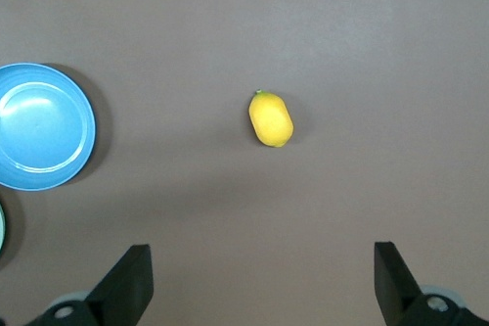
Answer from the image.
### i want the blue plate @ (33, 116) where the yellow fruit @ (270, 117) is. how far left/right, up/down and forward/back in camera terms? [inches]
Right by 14.7 inches, down by 0.1 inches, back by 1.2 inches.

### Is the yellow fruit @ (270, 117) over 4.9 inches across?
No.

